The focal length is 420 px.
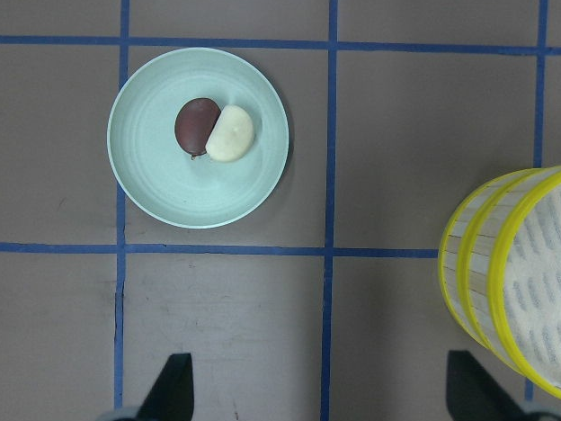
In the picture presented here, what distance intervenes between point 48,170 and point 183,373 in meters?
0.427

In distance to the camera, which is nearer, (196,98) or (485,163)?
(196,98)

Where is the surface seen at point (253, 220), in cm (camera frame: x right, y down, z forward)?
(-3.1, 1.2, 47.9)

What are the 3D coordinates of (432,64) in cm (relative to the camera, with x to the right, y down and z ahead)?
(17.6, -16.9, 48.0)

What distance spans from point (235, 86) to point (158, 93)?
8.7 centimetres

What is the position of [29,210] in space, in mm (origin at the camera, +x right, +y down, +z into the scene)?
(-287, 1, 478)

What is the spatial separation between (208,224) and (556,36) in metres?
0.456

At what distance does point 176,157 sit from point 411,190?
10.68 inches

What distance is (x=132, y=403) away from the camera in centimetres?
48.0

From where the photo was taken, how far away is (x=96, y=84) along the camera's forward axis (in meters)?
0.478

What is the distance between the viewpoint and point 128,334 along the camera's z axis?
1.571ft

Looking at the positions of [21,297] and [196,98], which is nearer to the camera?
[196,98]

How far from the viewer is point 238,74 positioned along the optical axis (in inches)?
18.33

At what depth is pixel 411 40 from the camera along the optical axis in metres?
0.480

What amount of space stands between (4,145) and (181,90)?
8.37 inches

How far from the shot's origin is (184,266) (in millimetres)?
479

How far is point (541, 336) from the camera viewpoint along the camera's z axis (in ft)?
1.289

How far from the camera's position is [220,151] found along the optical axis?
17.16 inches

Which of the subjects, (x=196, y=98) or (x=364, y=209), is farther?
(x=364, y=209)

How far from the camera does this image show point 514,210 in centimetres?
37.1

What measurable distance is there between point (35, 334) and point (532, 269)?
535mm
